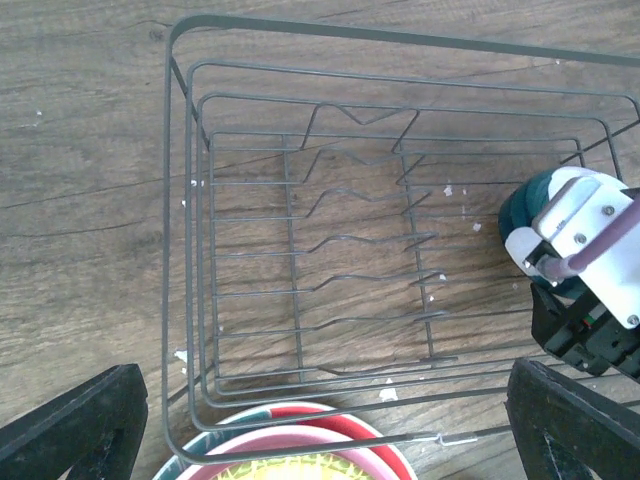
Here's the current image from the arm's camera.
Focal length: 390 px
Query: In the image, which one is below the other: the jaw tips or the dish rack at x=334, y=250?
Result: The jaw tips appear below the dish rack at x=334, y=250 in the image.
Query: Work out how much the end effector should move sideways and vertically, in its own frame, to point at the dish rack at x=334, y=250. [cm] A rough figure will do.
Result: Move 1 centimetre to the right and 8 centimetres down.
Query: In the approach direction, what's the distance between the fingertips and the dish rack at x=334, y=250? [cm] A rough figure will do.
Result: Roughly 23 centimetres ahead of the tips.
